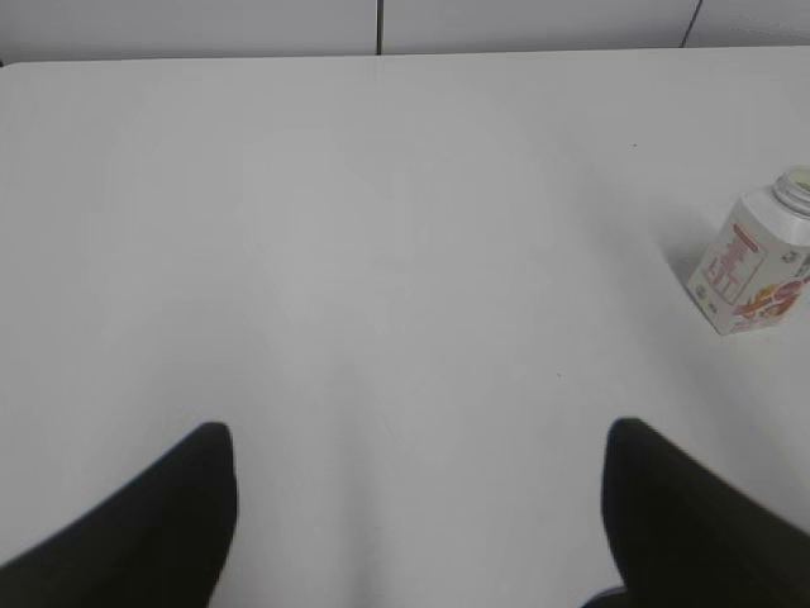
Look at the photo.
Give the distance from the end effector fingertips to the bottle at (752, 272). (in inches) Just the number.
11.4

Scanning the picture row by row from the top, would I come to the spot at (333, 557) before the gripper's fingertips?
no

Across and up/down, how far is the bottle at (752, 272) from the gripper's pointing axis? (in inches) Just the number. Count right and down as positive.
(7.2, 1.6)

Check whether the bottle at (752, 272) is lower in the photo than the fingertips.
no

